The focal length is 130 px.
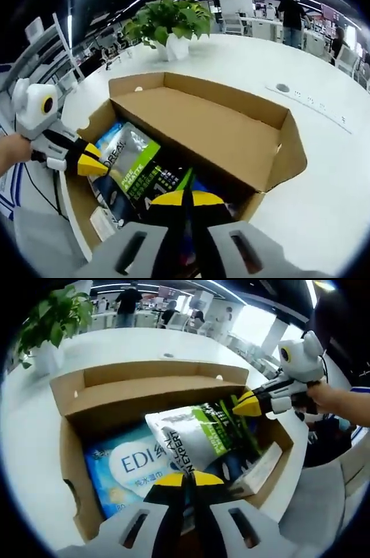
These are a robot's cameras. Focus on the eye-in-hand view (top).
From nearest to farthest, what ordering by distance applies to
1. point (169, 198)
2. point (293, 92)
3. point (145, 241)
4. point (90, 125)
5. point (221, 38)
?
1. point (145, 241)
2. point (169, 198)
3. point (90, 125)
4. point (293, 92)
5. point (221, 38)

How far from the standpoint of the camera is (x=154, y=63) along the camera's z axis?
21.62 inches

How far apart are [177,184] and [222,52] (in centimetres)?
56.4

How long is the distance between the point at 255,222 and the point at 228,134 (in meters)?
0.124

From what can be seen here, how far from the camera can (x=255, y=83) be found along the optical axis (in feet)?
0.961

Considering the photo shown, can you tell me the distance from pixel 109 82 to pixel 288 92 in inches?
16.56

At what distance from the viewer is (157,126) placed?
0.150 m

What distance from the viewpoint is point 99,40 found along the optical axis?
3.778 meters

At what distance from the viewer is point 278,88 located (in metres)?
0.261

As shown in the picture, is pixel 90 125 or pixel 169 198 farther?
pixel 90 125

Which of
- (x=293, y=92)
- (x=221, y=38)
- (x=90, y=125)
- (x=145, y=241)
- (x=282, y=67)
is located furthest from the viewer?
(x=221, y=38)

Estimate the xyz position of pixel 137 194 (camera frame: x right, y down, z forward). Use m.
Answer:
(-0.056, 0.067, 0.140)

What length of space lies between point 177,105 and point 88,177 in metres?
0.221

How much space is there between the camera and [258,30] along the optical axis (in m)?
1.682

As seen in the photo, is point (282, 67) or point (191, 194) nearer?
point (191, 194)

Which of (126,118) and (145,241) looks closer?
(145,241)

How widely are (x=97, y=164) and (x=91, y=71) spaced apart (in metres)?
2.665

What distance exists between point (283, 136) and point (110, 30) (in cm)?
703.3

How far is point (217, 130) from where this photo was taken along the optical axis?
0.515ft

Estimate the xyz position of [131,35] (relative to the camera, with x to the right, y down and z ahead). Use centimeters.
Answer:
(-21.9, -41.5, 38.6)

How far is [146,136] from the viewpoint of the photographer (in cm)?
17.3

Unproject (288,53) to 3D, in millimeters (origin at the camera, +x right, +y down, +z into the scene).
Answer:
(496, -398, 387)

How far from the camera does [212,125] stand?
0.548 ft
